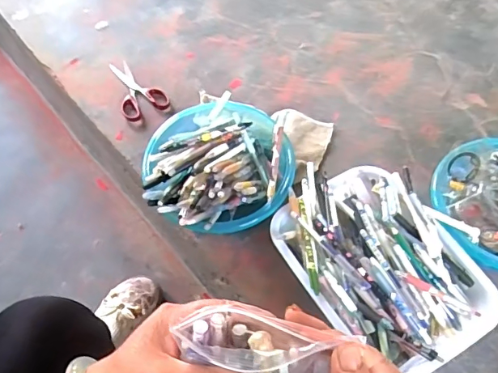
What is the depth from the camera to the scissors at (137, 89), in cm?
85.3
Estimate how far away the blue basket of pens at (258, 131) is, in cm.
71.9
